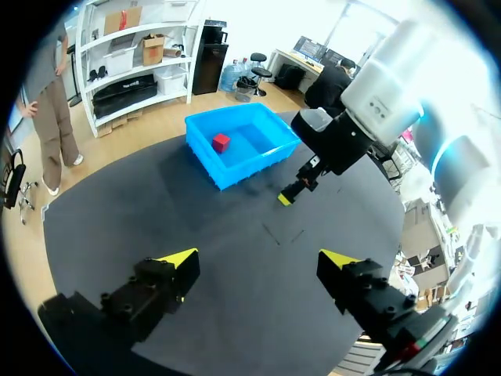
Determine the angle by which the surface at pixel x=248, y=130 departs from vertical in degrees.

87 degrees.

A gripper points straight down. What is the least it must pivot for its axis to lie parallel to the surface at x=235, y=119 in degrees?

5 degrees.

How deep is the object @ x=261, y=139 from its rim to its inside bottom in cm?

6.8cm.

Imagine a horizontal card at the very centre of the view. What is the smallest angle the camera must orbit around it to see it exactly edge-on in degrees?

54 degrees.

